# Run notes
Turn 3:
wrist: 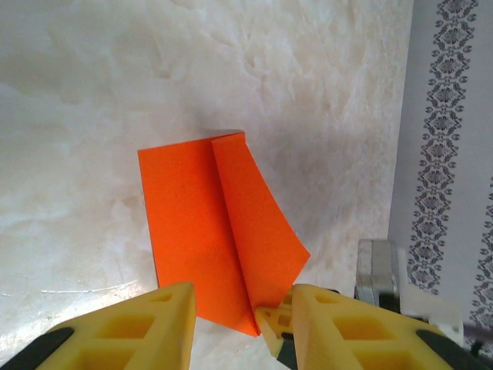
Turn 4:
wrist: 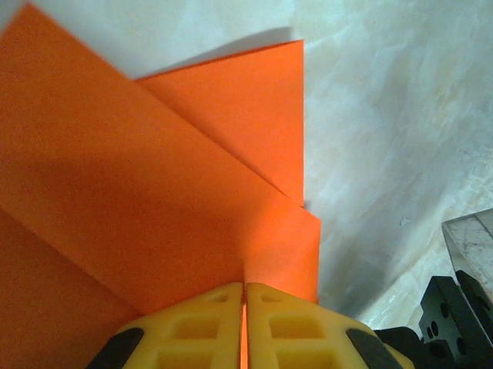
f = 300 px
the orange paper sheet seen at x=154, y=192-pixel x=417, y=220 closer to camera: orange paper sheet seen at x=154, y=192
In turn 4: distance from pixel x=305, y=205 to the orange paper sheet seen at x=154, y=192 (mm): 55
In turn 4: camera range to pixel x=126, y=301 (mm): 66
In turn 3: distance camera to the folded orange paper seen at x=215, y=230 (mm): 228
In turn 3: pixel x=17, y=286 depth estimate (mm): 133
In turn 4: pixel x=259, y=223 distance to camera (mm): 86
